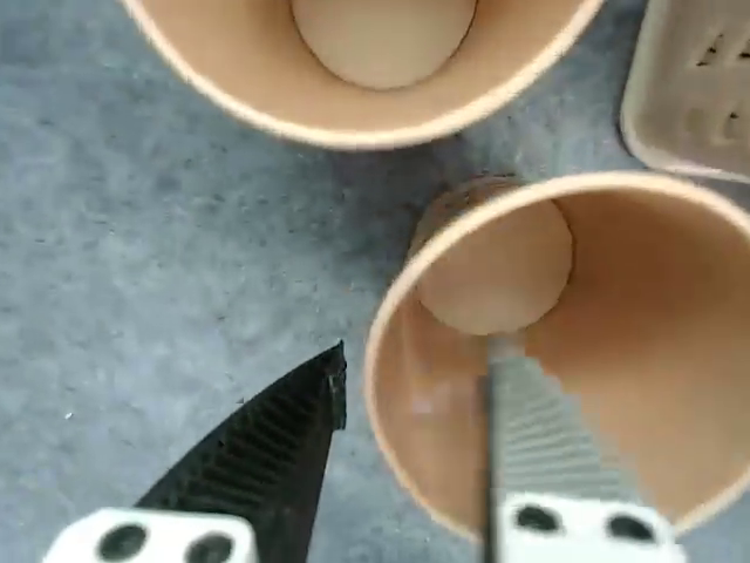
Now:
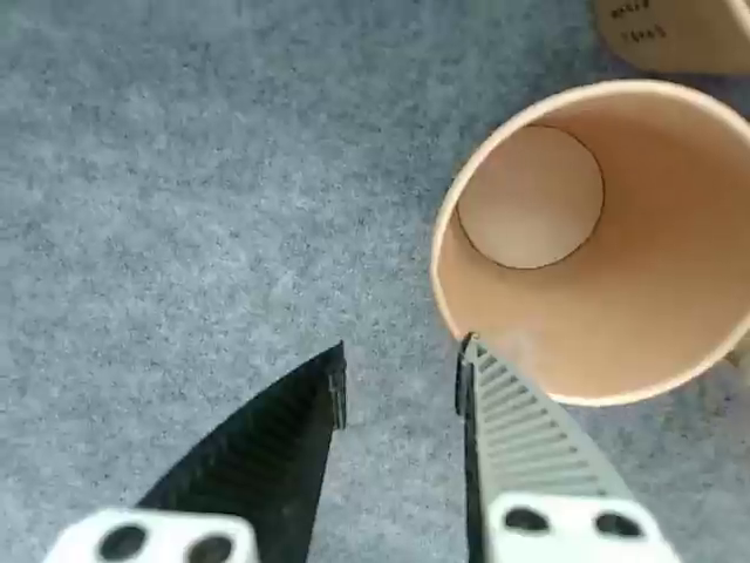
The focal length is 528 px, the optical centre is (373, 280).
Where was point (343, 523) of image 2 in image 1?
hidden
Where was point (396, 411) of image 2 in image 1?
[300, 315]
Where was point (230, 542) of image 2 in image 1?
on the gripper
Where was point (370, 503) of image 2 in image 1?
hidden
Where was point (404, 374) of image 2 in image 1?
[297, 265]
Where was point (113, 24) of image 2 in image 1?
out of view
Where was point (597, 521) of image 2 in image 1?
on the gripper
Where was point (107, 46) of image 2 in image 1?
out of view
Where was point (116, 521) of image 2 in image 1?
on the gripper
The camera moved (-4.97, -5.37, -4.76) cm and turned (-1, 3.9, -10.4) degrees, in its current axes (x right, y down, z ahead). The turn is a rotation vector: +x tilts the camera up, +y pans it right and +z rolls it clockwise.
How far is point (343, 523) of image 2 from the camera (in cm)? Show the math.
Same point in image 1: hidden, so can't triangulate
Depth by eye ≈ 25.1 cm
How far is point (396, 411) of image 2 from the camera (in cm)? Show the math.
Same point in image 1: (300, 315)
Lens distortion: small
Without the rotation = (300, 315) rotated by (1, -3.9, 10.4) degrees = (259, 289)
Parallax in x = 259 - 396 = -137 px
Pixels from centre = 259 - 373 = -114 px
Depth = (focal length · move right - pixels from centre · move ahead) / parallax = (528 · (-4.97) - (-114) · (-4.76)) / (-137) = (-2624.16 - 542.64) / (-137) = -3166.8 / (-137) = 23.1 cm
